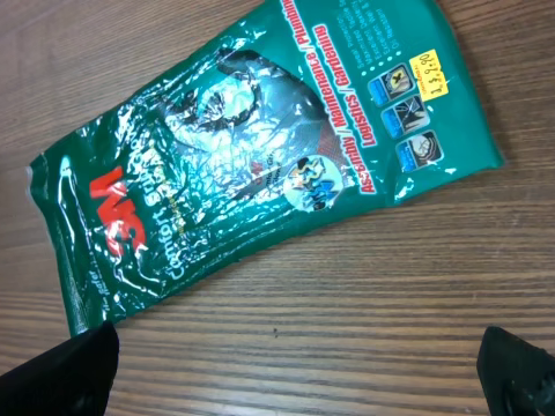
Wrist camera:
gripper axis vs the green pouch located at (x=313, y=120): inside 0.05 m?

Yes

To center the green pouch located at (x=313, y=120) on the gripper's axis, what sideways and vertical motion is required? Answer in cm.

0.7 right; 3.2 up

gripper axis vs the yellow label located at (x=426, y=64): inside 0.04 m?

No

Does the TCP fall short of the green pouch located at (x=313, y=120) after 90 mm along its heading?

Yes

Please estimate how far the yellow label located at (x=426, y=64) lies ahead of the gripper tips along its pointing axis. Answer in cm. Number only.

11.0

